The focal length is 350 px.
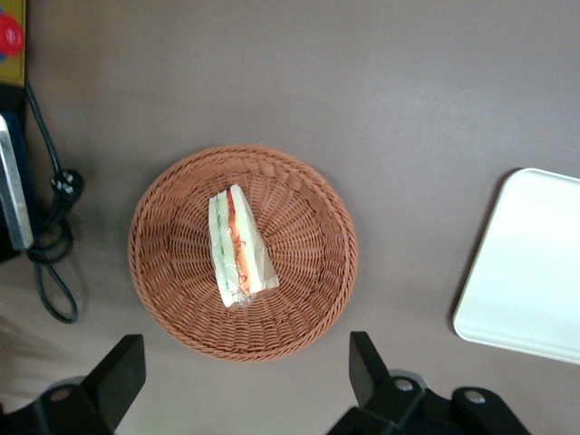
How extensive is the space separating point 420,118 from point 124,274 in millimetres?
467

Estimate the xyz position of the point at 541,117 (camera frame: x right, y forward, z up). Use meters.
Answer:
(0.327, 0.459, 0.138)

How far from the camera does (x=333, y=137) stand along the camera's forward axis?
18.30 inches

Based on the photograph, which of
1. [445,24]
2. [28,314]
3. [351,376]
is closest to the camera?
[351,376]

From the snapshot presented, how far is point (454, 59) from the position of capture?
1.449 feet

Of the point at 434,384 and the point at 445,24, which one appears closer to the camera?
the point at 445,24

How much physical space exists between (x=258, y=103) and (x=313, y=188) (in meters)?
0.133

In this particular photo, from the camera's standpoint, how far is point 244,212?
42.3 cm

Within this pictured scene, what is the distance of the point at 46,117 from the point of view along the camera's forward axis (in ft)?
1.497

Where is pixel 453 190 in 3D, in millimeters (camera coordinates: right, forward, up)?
(222, 483, 43)

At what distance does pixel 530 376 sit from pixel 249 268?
1.624ft

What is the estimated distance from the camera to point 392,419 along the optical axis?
88 millimetres

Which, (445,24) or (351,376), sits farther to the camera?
(445,24)

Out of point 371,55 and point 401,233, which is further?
point 401,233

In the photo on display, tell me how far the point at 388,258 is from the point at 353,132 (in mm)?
185

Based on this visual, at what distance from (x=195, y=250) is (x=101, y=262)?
0.475ft

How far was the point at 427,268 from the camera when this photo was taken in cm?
51.1

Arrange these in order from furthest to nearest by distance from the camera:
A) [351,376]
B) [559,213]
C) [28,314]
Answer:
[28,314], [559,213], [351,376]

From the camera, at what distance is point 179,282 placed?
500 mm

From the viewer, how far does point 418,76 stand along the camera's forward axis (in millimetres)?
447

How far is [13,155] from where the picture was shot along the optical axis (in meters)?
0.377

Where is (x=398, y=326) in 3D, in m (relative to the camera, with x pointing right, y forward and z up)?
(0.161, 0.533, -0.159)

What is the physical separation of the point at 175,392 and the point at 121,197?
12.67 inches
